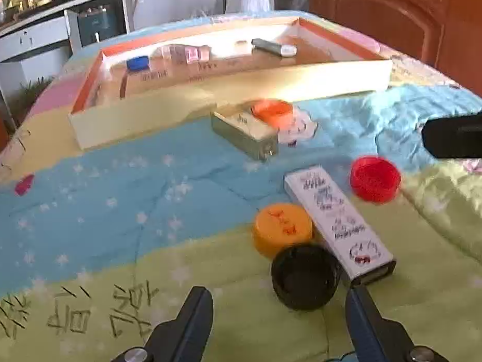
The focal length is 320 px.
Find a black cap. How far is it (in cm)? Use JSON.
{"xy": [305, 270], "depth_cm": 14.2}
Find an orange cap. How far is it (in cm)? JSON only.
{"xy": [279, 226], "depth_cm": 15.4}
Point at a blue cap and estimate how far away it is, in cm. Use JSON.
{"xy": [135, 64], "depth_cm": 34.3}
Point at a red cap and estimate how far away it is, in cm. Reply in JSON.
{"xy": [375, 179], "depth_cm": 18.4}
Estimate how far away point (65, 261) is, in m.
0.14
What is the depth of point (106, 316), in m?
0.12
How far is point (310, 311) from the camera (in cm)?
13.4
